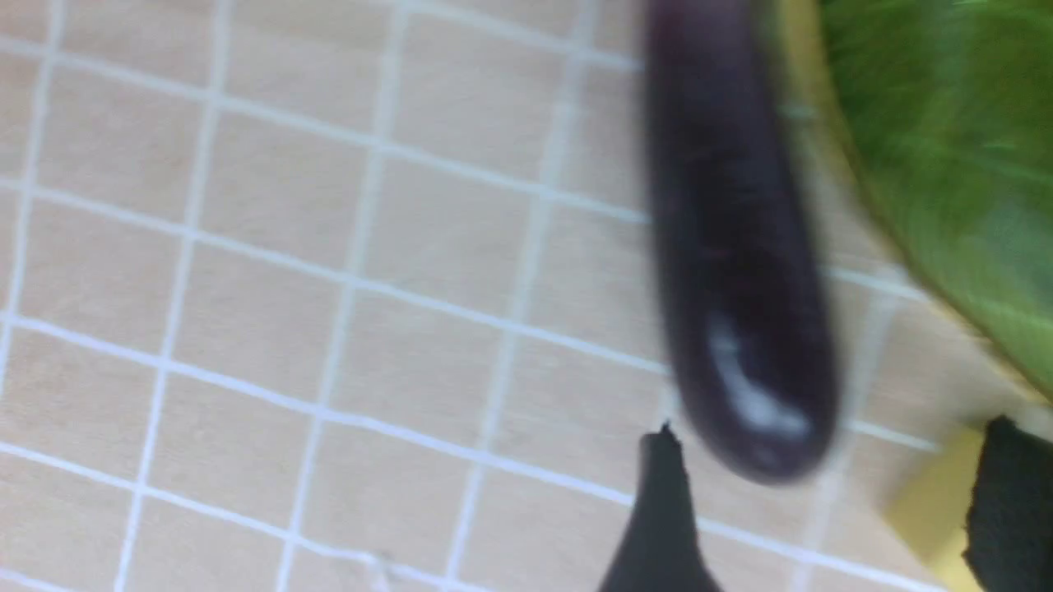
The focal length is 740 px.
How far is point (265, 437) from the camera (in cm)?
22.2
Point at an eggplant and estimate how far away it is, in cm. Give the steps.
Location: (740, 289)
Edge pixels: (655, 251), (806, 225)
Span in the image = √((806 − 655)² + (251 − 225)²) = 153 px
Real span ≈ 3.6 cm
Distance from the camera = focal length × real span / span in the image = 740 × 3.6 / 153 = 17.4 cm
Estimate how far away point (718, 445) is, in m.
0.18
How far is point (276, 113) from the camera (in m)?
0.21
